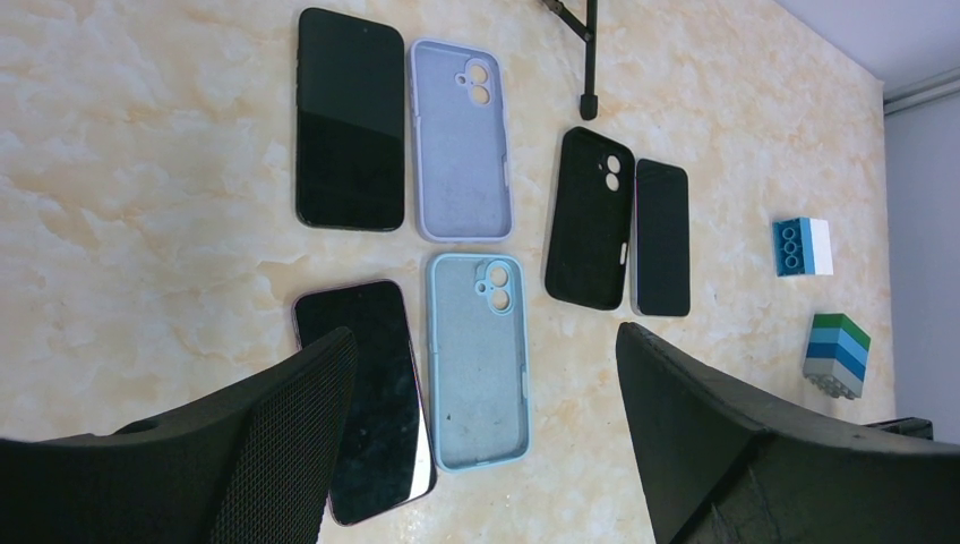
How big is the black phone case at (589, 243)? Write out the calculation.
Real size ≈ 15.5 cm
Opposite edges: (581, 305), (603, 136)
Apparent size = sqrt((603 - 581)^2 + (305 - 136)^2) = 170 px
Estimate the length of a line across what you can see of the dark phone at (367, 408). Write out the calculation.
Real size ≈ 14.4 cm
Opposite edges: (344, 288), (387, 509)
Apparent size = sqrt((387 - 344)^2 + (509 - 288)^2) = 225 px
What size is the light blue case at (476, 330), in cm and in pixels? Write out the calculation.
Real size ≈ 15.2 cm
Opposite edges: (473, 254), (483, 464)
Apparent size = sqrt((483 - 473)^2 + (464 - 254)^2) = 210 px
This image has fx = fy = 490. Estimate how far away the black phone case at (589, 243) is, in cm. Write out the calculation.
Depth = focal length * real size / apparent size = 490 * 15.5 / 170 = 44.7 cm
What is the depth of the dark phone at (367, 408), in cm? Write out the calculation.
Depth = focal length * real size / apparent size = 490 * 14.4 / 225 = 31.4 cm
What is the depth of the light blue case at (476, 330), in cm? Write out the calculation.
Depth = focal length * real size / apparent size = 490 * 15.2 / 210 = 35.5 cm
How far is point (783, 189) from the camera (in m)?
0.580
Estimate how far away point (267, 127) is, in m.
0.308
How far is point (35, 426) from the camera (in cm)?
24.0
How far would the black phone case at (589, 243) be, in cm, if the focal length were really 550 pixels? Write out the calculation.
Depth = focal length * real size / apparent size = 550 * 15.5 / 170 = 50.1 cm
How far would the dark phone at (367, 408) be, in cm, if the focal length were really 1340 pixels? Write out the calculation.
Depth = focal length * real size / apparent size = 1340 * 14.4 / 225 = 85.8 cm
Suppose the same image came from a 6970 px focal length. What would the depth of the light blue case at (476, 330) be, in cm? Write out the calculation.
Depth = focal length * real size / apparent size = 6970 * 15.2 / 210 = 504.5 cm
